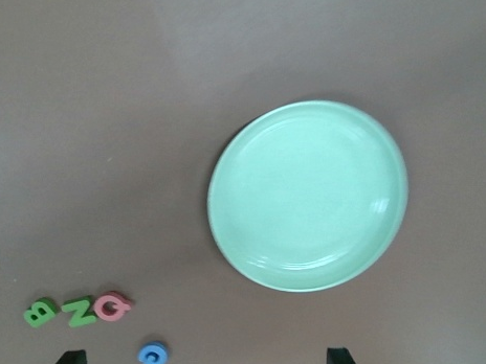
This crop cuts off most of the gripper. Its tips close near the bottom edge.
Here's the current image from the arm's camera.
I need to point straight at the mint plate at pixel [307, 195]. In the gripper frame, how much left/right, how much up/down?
Right by 9.0 centimeters, up by 4.4 centimeters.
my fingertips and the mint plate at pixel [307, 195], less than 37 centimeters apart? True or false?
True.
